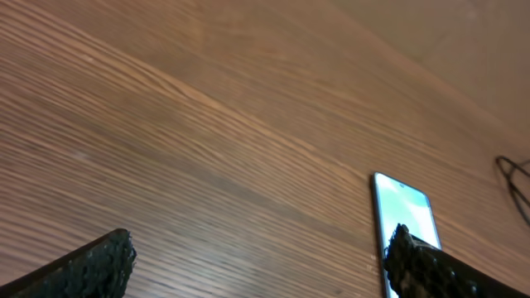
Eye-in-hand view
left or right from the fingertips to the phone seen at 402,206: Right
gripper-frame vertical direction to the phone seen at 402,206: Down
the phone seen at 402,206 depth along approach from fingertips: 0.140 m
